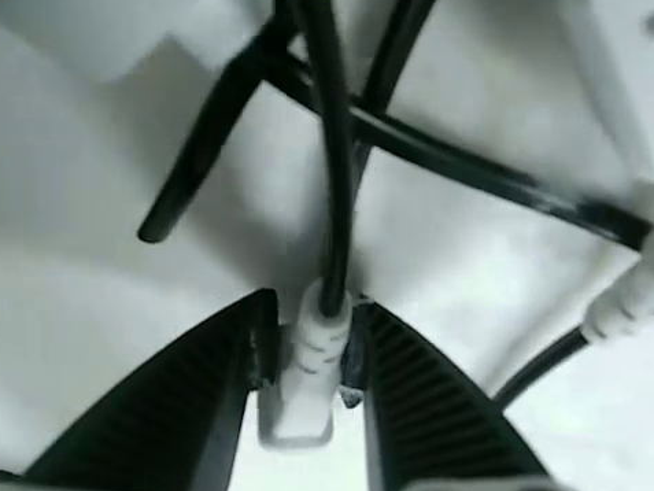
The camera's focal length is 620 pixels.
**Estimate the camera's range to the white plug at (x=299, y=387). In centimeters, please. A rough figure will do. Leave out the unit.**
12

**Tell me the distance from the viewpoint to the point at (x=270, y=343). In centimeters, please. A rough figure will do. Leave out the unit.**
12

**Where along the depth axis is the point at (x=627, y=121), counting from the camera in centimeters? A rough figure will do. Leave out the unit.**
7

